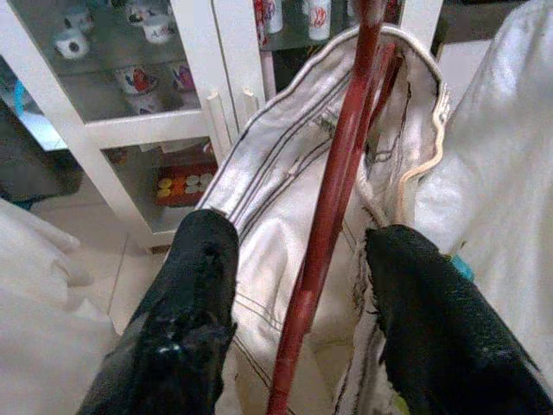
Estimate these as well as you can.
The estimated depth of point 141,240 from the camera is 1004 millimeters.
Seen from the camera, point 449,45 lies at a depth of 643 millimeters.
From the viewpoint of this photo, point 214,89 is 636 millimeters away.
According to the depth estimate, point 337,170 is 104 millimeters from the camera.
